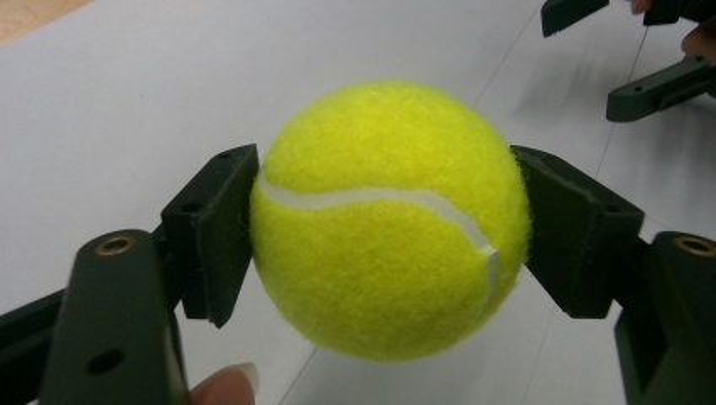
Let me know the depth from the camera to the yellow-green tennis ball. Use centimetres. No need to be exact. 7 cm
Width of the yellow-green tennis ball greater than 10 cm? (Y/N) N
